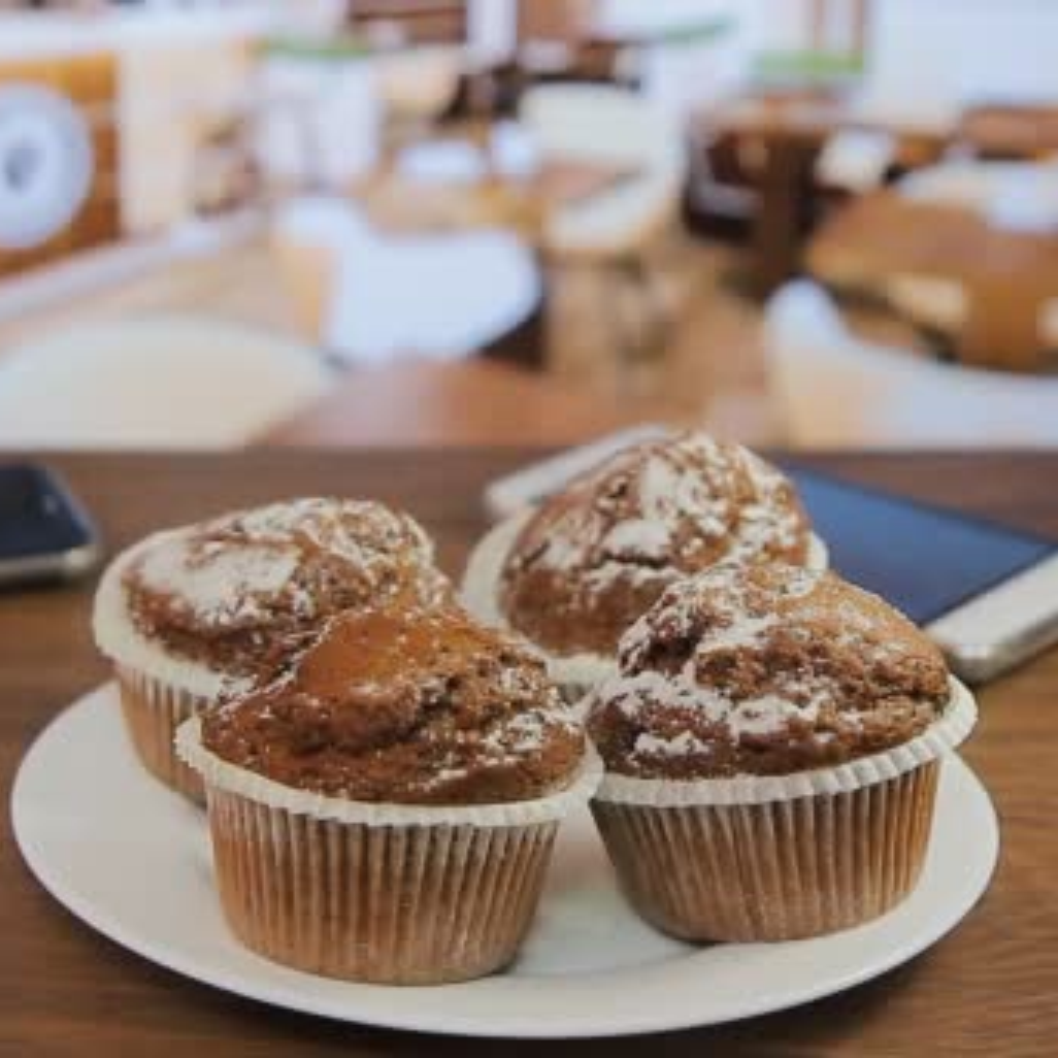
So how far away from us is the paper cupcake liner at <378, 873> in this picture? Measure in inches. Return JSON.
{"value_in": 18.4}

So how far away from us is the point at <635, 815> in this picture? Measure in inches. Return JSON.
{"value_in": 18.9}

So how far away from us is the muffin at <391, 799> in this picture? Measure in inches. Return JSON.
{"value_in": 18.4}

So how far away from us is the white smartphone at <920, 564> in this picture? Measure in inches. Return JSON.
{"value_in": 25.6}

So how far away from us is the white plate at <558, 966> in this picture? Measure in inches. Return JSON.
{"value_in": 18.9}

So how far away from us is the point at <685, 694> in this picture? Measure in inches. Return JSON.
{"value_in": 19.0}

